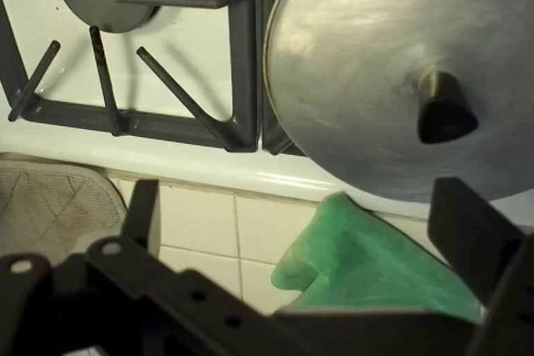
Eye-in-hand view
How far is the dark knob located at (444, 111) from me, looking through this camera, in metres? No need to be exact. The range from the camera to the dark knob located at (444, 111) is 0.20 metres.
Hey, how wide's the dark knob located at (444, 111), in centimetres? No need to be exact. For the dark knob located at (444, 111), the width is 2 centimetres.
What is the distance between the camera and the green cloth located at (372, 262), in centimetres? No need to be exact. In this image, the depth of the green cloth located at (372, 262) is roughly 41 centimetres.
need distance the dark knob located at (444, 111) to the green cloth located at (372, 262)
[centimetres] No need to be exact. A straight line from the dark knob located at (444, 111) to the green cloth located at (372, 262) would be 24 centimetres long.
